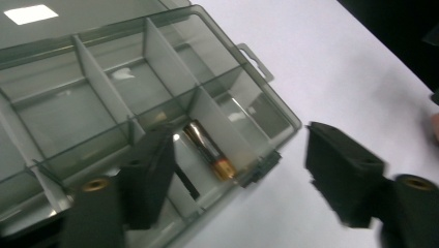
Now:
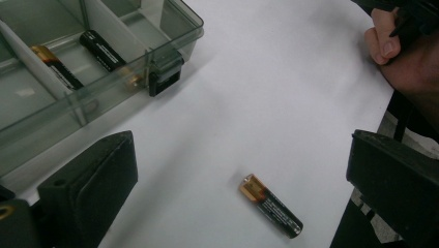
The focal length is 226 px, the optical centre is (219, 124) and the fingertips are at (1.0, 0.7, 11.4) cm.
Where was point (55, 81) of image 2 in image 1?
[184, 195]
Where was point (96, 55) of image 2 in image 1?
[198, 145]
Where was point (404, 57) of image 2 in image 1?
out of view
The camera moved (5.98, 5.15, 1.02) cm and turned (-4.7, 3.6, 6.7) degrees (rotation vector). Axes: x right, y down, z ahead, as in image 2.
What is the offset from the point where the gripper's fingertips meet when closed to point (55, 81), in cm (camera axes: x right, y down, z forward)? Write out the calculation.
In image 1: (184, 195)
Lens distortion: small
With the camera's turn undone = (184, 195) rotated by (4.7, -3.6, -6.7) degrees = (178, 180)
Parallax in x = 178 − 55 = 123 px
Pixels from centre = 178 − 219 = -41 px
Depth = (focal length × move right − pixels from centre × move ahead) ÷ parallax = (226 × 5.98 − (-41) × 1.02) ÷ 123 = (1351.48 − (-41.82)) ÷ 123 = 1393.3 ÷ 123 = 11.3 cm
Right of the camera = (x − centre x) × depth ÷ focal length = (55 − 219) × 11.3 ÷ 226 = -8.2 cm
Down from the camera = (y − centre y) × depth ÷ focal length = (81 − 124) × 11.3 ÷ 226 = -2.2 cm
Offset = (right, down, depth) − fingertips = (-8.2, -2.2, 11.3) − (1.0, 0.7, 11.4) = (-9.2, -2.9, -0.1) cm
Between the fingers? no
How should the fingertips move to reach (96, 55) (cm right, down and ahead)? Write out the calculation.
In image 1: (198, 145)
Lens distortion: small
With the camera's turn undone = (198, 145) rotated by (4.7, -3.6, -6.7) degrees = (185, 130)
Parallax in x = 185 − 96 = 89 px
Pixels from centre = 185 − 219 = -34 px
Depth = (focal length × move right − pixels from centre × move ahead) ÷ parallax = (226 × 5.98 − (-34) × 1.02) ÷ 89 = (1351.48 − (-34.68)) ÷ 89 = 1386.16 ÷ 89 = 15.6 cm
Right of the camera = (x − centre x) × depth ÷ focal length = (96 − 219) × 15.6 ÷ 226 = -8.5 cm
Down from the camera = (y − centre y) × depth ÷ focal length = (55 − 124) × 15.6 ÷ 226 = -4.8 cm
Offset = (right, down, depth) − fingertips = (-8.5, -4.8, 15.6) − (1.0, 0.7, 11.4) = (-9.5, -5.5, 4.2) cm
Between the fingers? no
